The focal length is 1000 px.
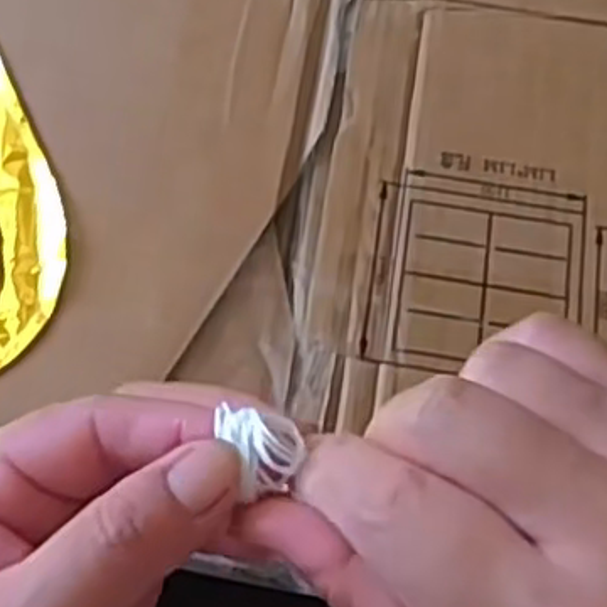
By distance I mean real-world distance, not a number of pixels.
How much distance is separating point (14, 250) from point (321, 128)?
131mm

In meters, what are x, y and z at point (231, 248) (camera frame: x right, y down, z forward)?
(-0.028, -0.022, 0.395)

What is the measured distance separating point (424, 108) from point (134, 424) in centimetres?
23.1

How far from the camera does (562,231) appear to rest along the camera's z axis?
40.1 cm

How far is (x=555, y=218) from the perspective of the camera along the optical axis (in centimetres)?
40.2

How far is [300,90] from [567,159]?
115 millimetres

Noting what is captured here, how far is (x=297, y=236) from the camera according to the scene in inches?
15.68

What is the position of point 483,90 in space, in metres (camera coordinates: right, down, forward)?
(0.077, -0.091, 0.419)

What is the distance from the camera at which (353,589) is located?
0.22m

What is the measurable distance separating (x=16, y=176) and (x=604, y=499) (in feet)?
0.93

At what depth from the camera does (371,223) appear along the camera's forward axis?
40.0 centimetres

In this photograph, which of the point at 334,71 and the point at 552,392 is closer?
the point at 552,392

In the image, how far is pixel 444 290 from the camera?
393mm

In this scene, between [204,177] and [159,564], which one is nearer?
[159,564]

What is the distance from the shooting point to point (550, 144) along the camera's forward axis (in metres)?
0.41

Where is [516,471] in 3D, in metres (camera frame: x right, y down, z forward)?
(0.040, 0.031, 0.193)

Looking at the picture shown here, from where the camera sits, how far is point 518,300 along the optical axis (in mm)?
392

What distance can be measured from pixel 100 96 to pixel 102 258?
0.236 ft

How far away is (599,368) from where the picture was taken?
218mm

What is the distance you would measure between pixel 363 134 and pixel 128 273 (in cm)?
11.1

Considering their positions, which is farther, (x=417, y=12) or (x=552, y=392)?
(x=417, y=12)
